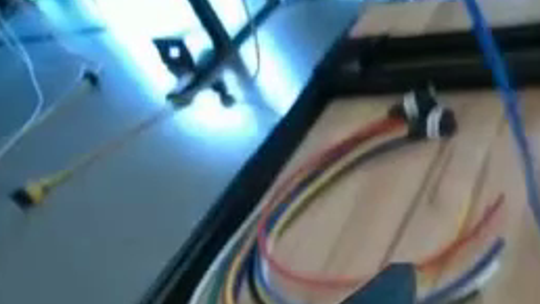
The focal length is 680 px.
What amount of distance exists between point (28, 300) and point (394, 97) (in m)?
1.956

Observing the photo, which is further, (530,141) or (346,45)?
(346,45)

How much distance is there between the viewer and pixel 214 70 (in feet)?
10.217

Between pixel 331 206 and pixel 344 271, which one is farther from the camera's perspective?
pixel 331 206

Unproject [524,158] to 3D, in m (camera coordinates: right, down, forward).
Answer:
(0.180, 0.004, 0.458)

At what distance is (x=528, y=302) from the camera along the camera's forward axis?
36.8 centimetres

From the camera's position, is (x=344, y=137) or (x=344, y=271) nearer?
(x=344, y=271)

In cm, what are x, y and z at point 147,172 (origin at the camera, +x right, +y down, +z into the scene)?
(-42.7, 8.0, 264.5)

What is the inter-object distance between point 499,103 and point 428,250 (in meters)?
0.161

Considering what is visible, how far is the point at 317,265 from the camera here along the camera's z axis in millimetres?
480

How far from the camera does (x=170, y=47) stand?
131.38 inches

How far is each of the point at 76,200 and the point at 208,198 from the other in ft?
2.102

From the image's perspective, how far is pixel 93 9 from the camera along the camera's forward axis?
14.951 feet

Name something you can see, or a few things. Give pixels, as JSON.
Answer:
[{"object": "blue cord", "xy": [530, 172]}]

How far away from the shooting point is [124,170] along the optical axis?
274.4cm

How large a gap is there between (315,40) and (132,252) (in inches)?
47.45

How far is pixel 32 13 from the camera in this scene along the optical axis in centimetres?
471.8

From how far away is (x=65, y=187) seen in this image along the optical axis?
9.303 feet
